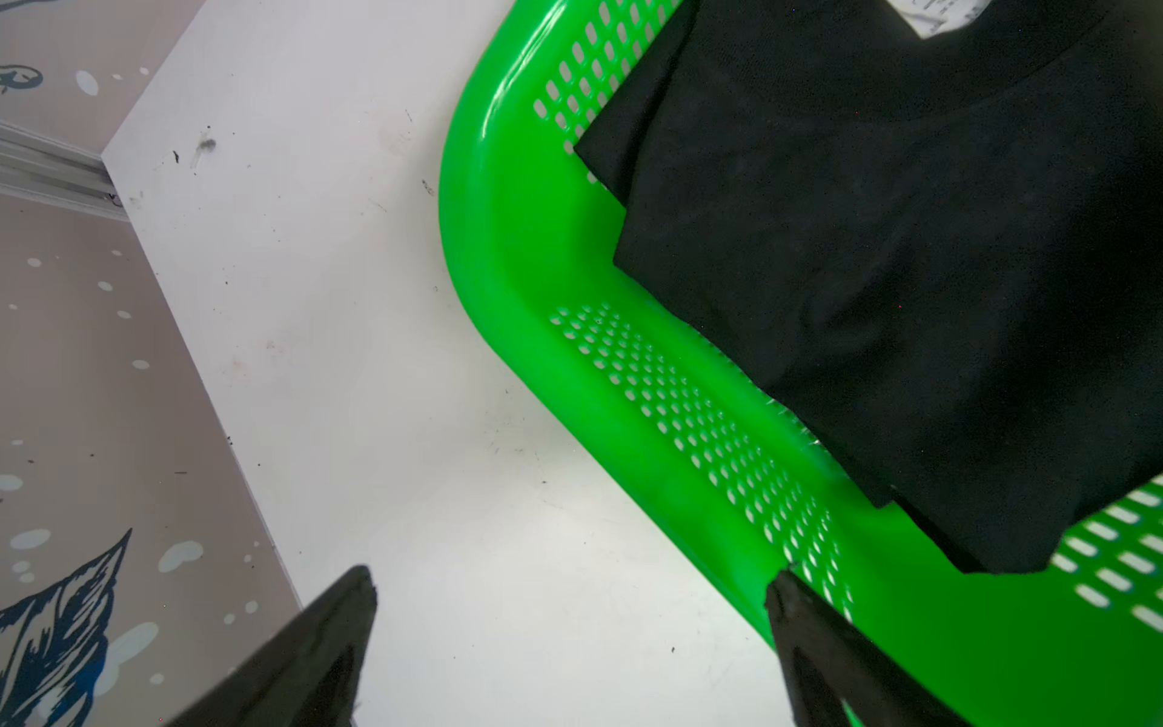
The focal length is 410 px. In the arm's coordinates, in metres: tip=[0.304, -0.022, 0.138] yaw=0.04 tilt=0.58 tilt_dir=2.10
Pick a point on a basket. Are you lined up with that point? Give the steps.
Basket: at (773, 516)
Spot straight below the gripper: (647, 466)
Offset right in the image ≈ 0.052 m
Offset up in the image ≈ 0.000 m
Image right, in the arm's axes = (cos(yaw), sin(yaw)) = (cos(0.04), sin(0.04)) = (0.999, 0.040)
Image up, in the arm's axes = (-sin(yaw), cos(yaw)) = (-0.040, 0.999)
Move = offset right × image right + offset up × image up = 0.052 × (0.999, 0.040) + 0.000 × (-0.040, 0.999) = (0.052, 0.002) m
New position = tip + move = (0.304, -0.022) + (0.052, 0.002) = (0.356, -0.020) m
Distance to move = √(0.052² + 0.002²) = 0.052 m
Lined up (within 0.02 m)? 0.052 ≥ 0.02, so no
